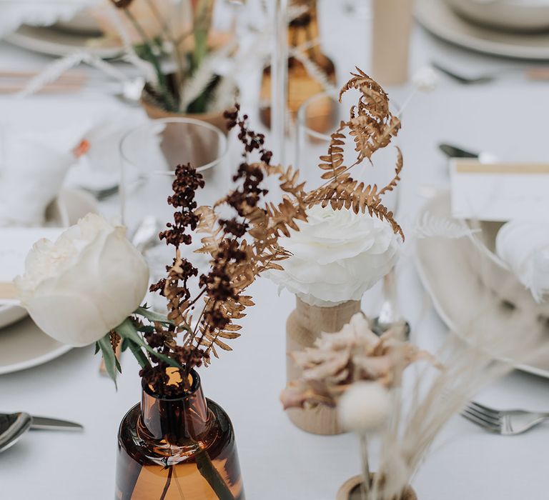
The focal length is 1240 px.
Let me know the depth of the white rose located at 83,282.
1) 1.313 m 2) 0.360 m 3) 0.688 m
3
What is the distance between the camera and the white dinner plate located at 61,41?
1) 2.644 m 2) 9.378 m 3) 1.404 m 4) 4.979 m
3
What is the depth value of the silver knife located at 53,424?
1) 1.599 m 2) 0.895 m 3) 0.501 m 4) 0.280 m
2
